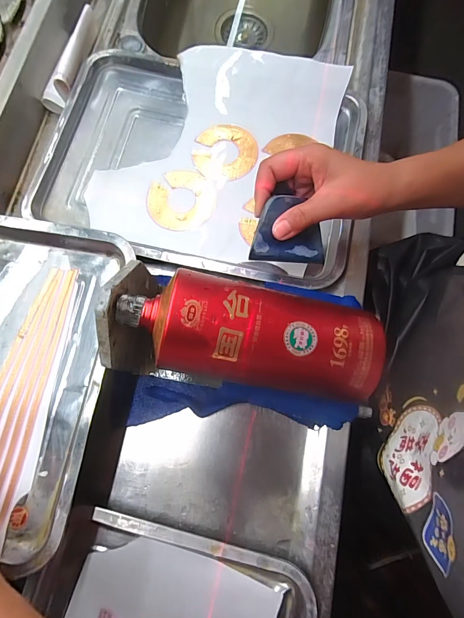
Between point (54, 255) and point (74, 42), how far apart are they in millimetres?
314

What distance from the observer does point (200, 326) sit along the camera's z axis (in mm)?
236

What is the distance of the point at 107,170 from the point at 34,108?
16.7 cm

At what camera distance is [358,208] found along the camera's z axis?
28.9cm

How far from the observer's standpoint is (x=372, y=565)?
2.039 feet

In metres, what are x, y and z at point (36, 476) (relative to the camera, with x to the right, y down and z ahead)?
(-0.174, 0.149, 0.295)

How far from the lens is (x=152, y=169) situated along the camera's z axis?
423 mm

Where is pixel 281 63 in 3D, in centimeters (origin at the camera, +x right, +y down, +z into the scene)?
(6.6, -32.8, 44.2)

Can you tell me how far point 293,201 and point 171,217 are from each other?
167 millimetres

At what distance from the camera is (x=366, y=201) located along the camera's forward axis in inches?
11.25

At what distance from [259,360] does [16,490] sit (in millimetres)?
245

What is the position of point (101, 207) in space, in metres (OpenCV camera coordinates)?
(-0.159, -0.124, 0.405)

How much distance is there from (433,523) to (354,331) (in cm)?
13.6

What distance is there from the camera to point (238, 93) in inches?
17.86

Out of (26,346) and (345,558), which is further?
(345,558)

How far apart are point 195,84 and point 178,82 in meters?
0.024

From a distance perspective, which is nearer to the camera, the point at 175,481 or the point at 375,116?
the point at 175,481

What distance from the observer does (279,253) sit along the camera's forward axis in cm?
30.8

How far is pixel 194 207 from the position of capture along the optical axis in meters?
0.408

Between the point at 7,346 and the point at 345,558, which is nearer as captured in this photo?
the point at 7,346

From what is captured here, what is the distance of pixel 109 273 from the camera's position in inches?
13.38

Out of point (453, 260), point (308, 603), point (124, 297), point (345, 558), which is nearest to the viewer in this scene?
point (124, 297)

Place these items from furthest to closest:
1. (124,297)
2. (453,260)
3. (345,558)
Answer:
(345,558) > (453,260) > (124,297)
